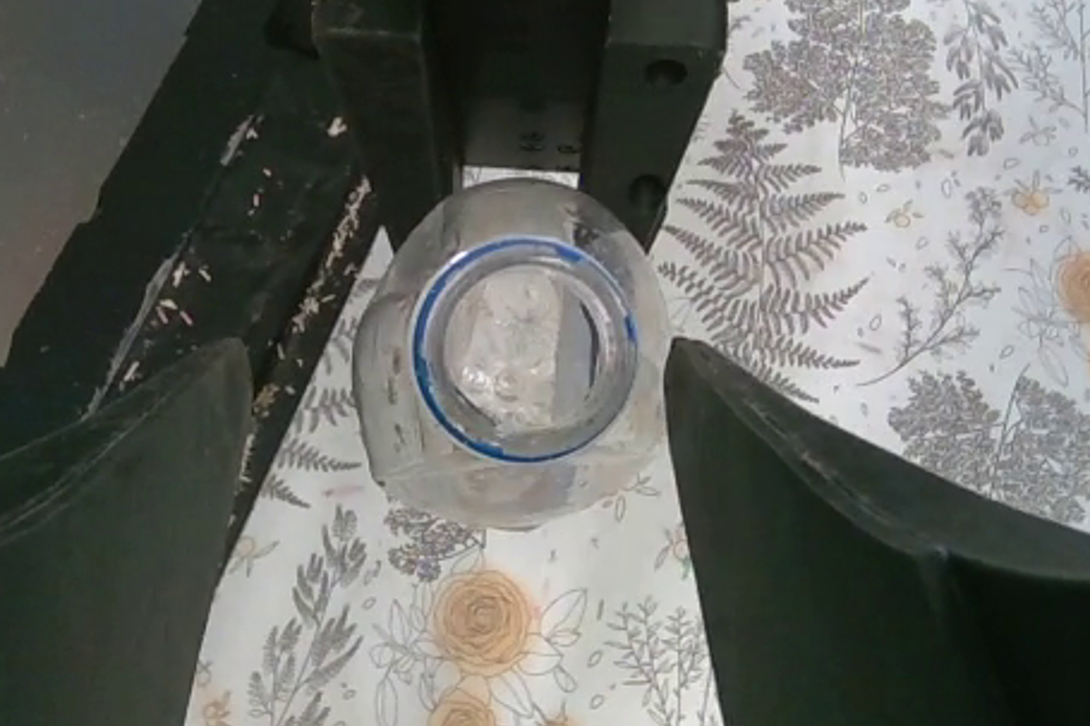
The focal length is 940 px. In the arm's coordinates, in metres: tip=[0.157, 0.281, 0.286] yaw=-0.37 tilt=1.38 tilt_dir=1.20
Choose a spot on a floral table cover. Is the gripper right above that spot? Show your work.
Floral table cover: at (952, 226)
Going straight down, the gripper lands at: (456, 363)
Gap right in the picture ≈ 0.240 m
Gap up in the picture ≈ 0.178 m
Picture right, in the arm's axes = (cos(yaw), sin(yaw)) = (cos(-0.37), sin(-0.37)) = (0.932, -0.362)
Picture up, in the arm's axes = (-sin(yaw), cos(yaw)) = (0.362, 0.932)
Move = gap right × picture right + gap up × picture up = 0.240 × (0.932, -0.362) + 0.178 × (0.362, 0.932) = (0.288, 0.079) m
New position = tip + move = (0.157, 0.281) + (0.288, 0.079) = (0.445, 0.360) m
Distance to move = √(0.288² + 0.079²) = 0.299 m
Lined up (within 0.02 m)? 0.299 ≥ 0.02, so no
